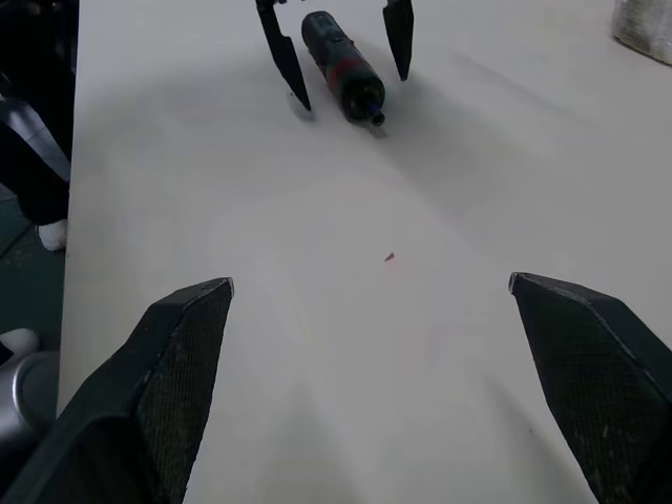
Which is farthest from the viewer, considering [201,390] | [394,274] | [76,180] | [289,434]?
[76,180]

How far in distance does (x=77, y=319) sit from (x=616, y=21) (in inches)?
18.48

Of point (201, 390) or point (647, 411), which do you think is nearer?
point (647, 411)

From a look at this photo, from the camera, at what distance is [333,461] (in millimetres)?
145

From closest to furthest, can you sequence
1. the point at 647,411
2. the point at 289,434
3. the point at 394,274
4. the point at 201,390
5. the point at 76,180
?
the point at 647,411 → the point at 201,390 → the point at 289,434 → the point at 394,274 → the point at 76,180

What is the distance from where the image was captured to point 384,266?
8.22 inches

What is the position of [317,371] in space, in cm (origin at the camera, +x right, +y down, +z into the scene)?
(-0.5, 4.9, 17.1)

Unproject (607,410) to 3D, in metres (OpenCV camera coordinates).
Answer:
(0.045, 0.026, 0.066)

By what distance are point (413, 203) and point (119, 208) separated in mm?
178

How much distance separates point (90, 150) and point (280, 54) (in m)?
0.15

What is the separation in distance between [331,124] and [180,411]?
26.1 centimetres

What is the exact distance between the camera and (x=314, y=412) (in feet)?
0.52

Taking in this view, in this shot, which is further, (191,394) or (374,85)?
(374,85)

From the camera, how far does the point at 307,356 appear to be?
0.18 m

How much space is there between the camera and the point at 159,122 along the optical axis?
1.034 ft

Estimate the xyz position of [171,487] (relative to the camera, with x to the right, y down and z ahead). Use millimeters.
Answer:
(-25, 37, 65)

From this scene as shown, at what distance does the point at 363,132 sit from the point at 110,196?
0.17m

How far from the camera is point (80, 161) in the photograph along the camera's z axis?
289 millimetres

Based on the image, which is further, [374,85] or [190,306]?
[374,85]

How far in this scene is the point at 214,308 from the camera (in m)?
0.09

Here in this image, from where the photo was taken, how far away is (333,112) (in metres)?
0.31

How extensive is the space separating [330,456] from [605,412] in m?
0.10

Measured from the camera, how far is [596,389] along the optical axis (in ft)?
0.23
